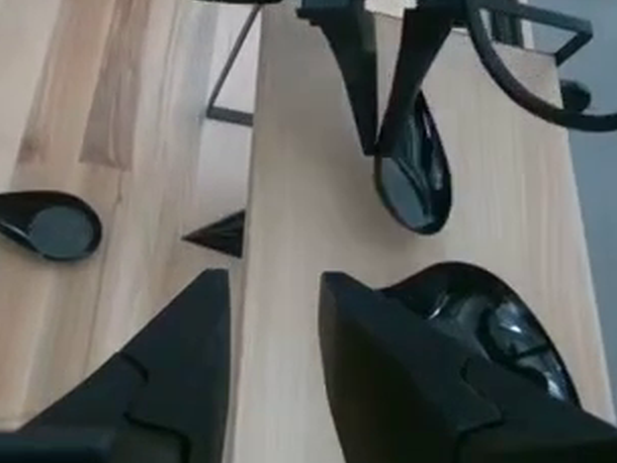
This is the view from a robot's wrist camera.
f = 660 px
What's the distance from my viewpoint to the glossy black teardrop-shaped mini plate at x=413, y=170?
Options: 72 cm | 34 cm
34 cm
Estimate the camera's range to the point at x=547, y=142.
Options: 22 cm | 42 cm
42 cm
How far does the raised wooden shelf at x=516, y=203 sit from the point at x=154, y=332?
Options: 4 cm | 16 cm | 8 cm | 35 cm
35 cm
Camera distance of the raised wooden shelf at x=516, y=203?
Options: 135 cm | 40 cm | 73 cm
40 cm
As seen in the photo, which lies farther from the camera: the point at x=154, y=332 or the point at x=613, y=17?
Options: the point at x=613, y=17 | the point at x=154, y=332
the point at x=613, y=17
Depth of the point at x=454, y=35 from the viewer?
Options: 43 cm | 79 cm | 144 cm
43 cm
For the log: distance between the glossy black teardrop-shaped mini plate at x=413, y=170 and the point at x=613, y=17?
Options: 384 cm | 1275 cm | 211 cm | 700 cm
211 cm
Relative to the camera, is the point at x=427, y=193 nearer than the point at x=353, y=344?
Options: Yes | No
No
